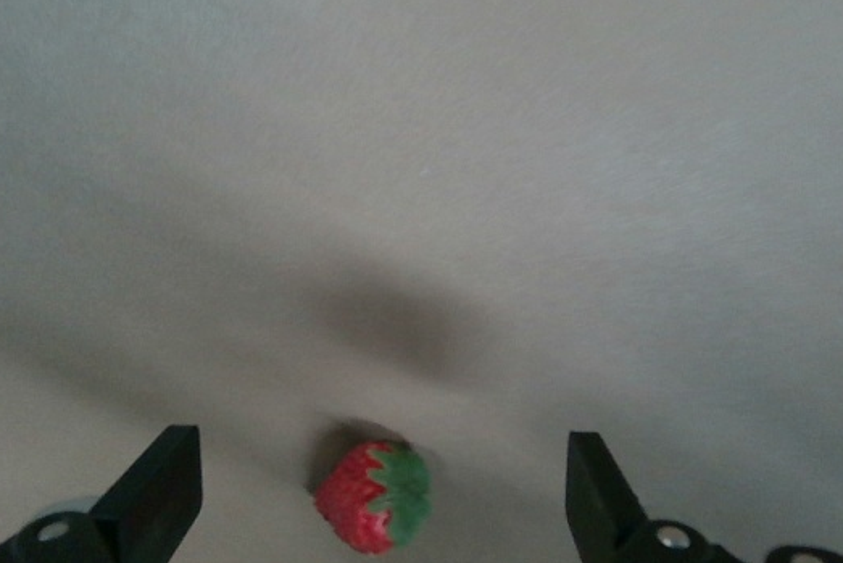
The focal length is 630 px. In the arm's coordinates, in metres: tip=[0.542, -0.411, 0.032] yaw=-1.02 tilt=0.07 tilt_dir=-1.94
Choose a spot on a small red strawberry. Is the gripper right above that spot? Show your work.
Small red strawberry: at (374, 500)
Going straight down, the gripper lands at: (387, 408)
Error right in the image: about -0.004 m
Error up in the image: about -0.022 m
Image right, in the arm's axes = (cos(yaw), sin(yaw)) = (cos(-1.02), sin(-1.02)) = (0.523, -0.852)
Image up, in the arm's axes = (-sin(yaw), cos(yaw)) = (0.852, 0.523)
Move = error right * image right + error up * image up = -0.004 * (0.523, -0.852) + (-0.022) * (0.852, 0.523) = (-0.021, -0.008) m
Target = tip + move = (0.542, -0.411) + (-0.021, -0.008) = (0.521, -0.419) m
Distance to move = sqrt((-0.021)^2 + (-0.008)^2) = 0.022 m
Lined up (within 0.02 m)? 0.022 >= 0.02, so no
